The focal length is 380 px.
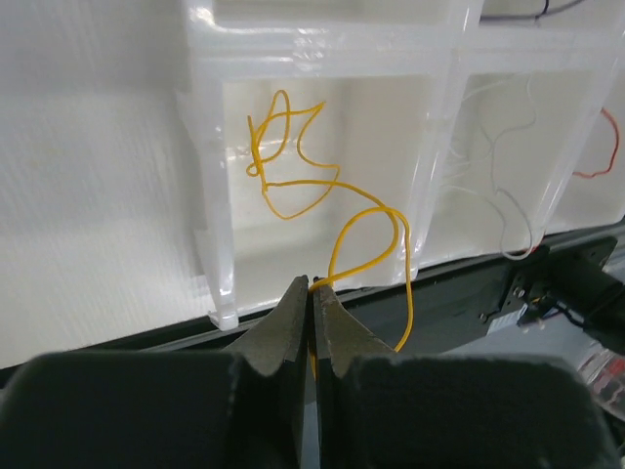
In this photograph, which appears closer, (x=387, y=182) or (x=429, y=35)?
(x=429, y=35)

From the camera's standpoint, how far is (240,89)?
0.718ft

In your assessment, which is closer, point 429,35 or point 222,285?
point 429,35

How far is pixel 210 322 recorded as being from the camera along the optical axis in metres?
0.312

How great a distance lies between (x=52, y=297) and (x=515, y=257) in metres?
0.444

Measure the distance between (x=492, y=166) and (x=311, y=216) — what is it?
151 mm

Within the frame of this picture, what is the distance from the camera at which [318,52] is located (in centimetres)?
15.1

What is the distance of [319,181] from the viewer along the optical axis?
0.276 metres

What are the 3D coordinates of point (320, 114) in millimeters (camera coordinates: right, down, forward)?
(4, -82, 249)

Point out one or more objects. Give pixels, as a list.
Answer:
- yellow wire [293, 186]

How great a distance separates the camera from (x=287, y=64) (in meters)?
0.148

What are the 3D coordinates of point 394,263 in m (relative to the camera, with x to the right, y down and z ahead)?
(0.050, 0.014, 0.242)

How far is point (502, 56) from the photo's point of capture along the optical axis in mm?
190

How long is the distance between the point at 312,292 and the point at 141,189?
0.508ft

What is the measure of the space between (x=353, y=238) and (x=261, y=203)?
0.072 meters

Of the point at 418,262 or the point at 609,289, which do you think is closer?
the point at 418,262

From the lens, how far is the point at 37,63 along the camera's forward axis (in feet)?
0.583

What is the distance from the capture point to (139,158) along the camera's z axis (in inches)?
8.64
